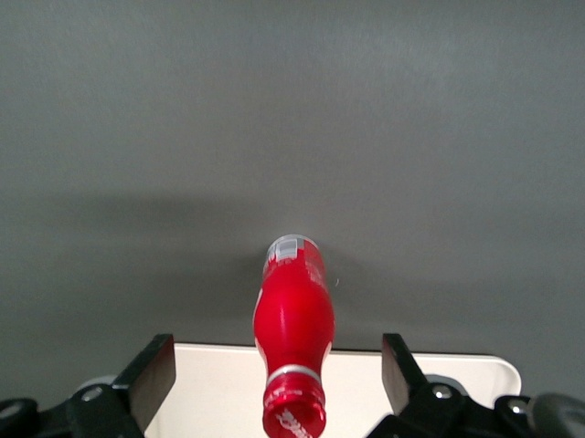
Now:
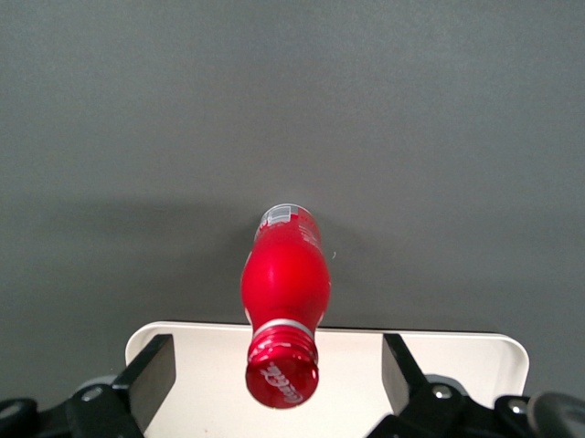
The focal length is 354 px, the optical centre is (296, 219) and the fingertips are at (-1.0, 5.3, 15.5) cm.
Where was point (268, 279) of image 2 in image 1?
[279, 323]
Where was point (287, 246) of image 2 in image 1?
[295, 287]
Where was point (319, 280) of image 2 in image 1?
[325, 322]
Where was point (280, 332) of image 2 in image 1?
[293, 380]
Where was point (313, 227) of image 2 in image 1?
[318, 261]
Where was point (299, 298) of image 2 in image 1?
[308, 343]
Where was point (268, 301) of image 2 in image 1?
[280, 346]
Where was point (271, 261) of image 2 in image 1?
[281, 303]
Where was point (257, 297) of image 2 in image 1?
[269, 341]
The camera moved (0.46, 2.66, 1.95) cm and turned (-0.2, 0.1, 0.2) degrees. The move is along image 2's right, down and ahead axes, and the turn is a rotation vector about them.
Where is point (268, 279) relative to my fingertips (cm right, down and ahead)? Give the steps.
Same point in image 1: (279, 323)
Lens distortion: small
With the camera's turn undone = (279, 323) rotated by (0.2, -0.1, -0.2) degrees = (279, 322)
Disparity in y = 322 − 279 = 43 px
Pixels from centre = 322 − 219 = 103 px
Depth = (focal length × move down − pixels from centre × move ahead) / disparity = (354 × 2.66 − 103 × 1.95) / 43 = (941.64 − 200.85) / 43 = 740.79 / 43 = 17.2 cm
Right of the camera = (x − centre x) × depth / focal length = (268 − 296) × 17.2 / 354 = -1.4 cm
Down from the camera = (y − centre y) × depth / focal length = (279 − 219) × 17.2 / 354 = 2.9 cm
Offset = (right, down, depth) − fingertips = (-1.4, 2.9, 17.2) − (-1.0, 5.3, 15.5) = (-0.4, -2.4, 1.7) cm
Is that point where the fingertips would close? no
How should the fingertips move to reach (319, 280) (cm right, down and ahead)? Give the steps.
Same point in image 1: (325, 322)
Lens distortion: small
With the camera's turn undone = (325, 322) rotated by (0.2, -0.1, -0.2) degrees = (325, 321)
Disparity in y = 321 − 280 = 41 px
Pixels from centre = 321 − 219 = 102 px
Depth = (focal length × move down − pixels from centre × move ahead) / disparity = (354 × 2.66 − 102 × 1.95) / 41 = (941.64 − 198.9) / 41 = 742.74 / 41 = 18.1 cm
Right of the camera = (x − centre x) × depth / focal length = (319 − 296) × 18.1 / 354 = 1.2 cm
Down from the camera = (y − centre y) × depth / focal length = (280 − 219) × 18.1 / 354 = 3.1 cm
Offset = (right, down, depth) − fingertips = (1.2, 3.1, 18.1) − (-1.0, 5.3, 15.5) = (2.2, -2.2, 2.6) cm
Is that point where the fingertips would close? no
